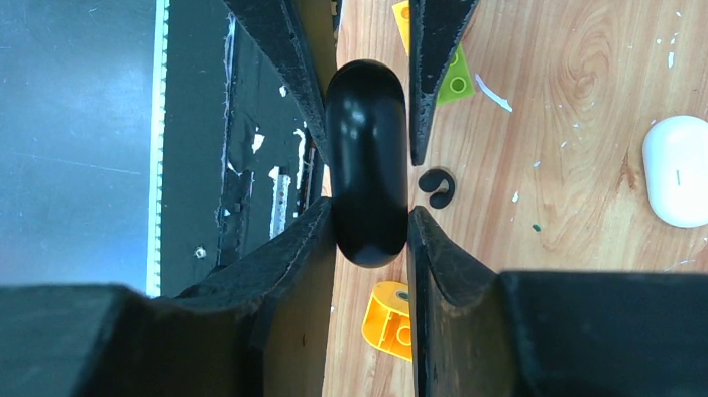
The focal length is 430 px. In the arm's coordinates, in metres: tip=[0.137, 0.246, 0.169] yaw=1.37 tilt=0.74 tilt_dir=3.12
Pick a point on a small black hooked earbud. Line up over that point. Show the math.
Small black hooked earbud: at (430, 181)
Where the gripper would land: (371, 211)
Error right in the picture ≈ 0.008 m
Error up in the picture ≈ -0.020 m (measured in the arm's xy plane; from this camera angle, the point appears above the landing spot)
Picture right, in the arm's axes = (cos(yaw), sin(yaw)) = (cos(1.37), sin(1.37)) = (0.199, 0.980)
Picture up, in the arm's axes = (-sin(yaw), cos(yaw)) = (-0.980, 0.199)
Move = error right * picture right + error up * picture up = 0.008 * (0.199, 0.980) + (-0.020) * (-0.980, 0.199) = (0.021, 0.004) m
Goal = tip + move = (0.137, 0.246) + (0.021, 0.004) = (0.158, 0.250) m
Distance to move = sqrt(0.021^2 + 0.004^2) = 0.021 m
Lined up before the move (within 0.02 m)? 0.021 >= 0.02, so no
